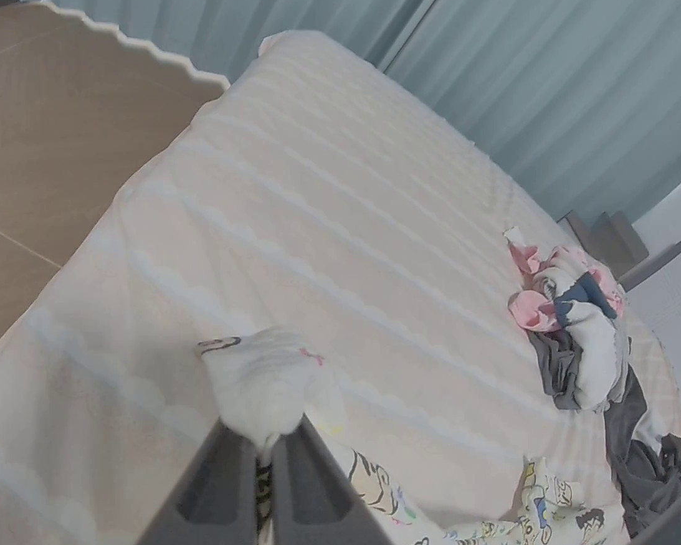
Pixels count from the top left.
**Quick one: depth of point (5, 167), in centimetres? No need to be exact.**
47 centimetres.

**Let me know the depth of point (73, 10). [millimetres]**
808 millimetres.

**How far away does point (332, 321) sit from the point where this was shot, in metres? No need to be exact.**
0.28 metres.

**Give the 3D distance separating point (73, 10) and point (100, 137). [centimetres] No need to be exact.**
92 centimetres.

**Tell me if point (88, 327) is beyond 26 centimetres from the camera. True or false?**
False.

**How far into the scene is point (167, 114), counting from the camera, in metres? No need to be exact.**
0.88 metres.

